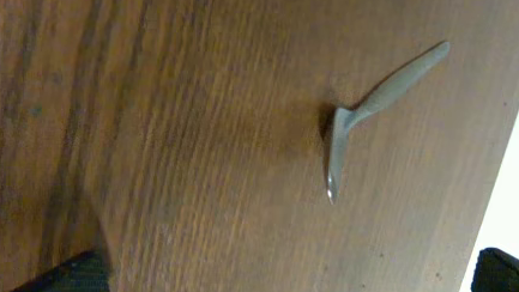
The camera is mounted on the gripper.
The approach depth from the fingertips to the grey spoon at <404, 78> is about 10.9 centimeters.
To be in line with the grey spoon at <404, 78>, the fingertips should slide 5.4 centimeters right.
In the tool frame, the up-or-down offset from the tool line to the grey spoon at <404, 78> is 1.4 centimeters up.
